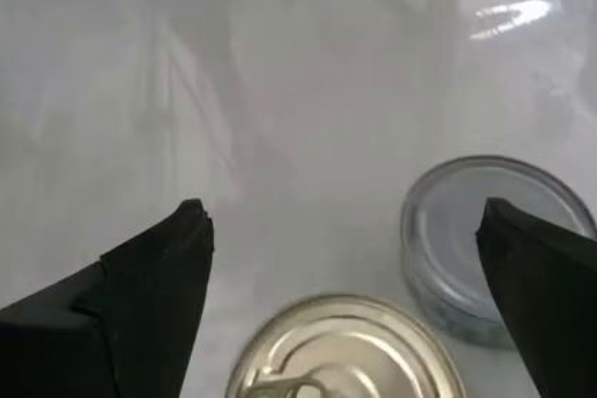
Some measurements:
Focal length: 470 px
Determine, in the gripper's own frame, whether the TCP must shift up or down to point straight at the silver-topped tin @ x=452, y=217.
down

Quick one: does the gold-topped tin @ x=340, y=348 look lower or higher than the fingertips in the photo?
lower

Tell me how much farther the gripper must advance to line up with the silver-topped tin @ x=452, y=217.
9.5 centimetres

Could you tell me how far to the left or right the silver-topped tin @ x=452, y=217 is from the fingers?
right 6.0 centimetres

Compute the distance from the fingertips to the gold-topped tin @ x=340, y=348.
8.7 centimetres

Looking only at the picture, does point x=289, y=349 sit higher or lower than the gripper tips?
lower

